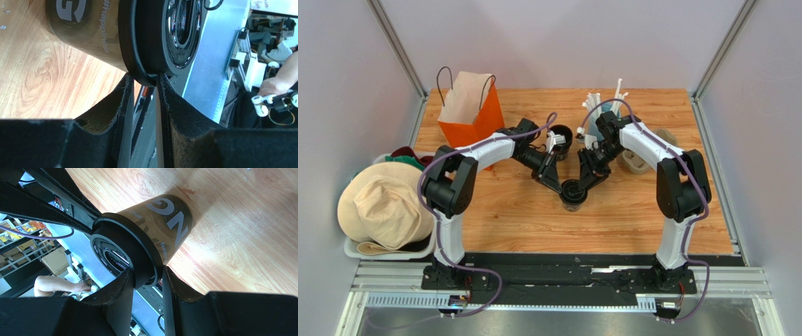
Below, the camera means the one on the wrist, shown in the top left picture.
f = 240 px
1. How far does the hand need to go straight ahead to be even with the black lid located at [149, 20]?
1.0 cm
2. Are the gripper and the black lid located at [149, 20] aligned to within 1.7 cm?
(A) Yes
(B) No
(B)
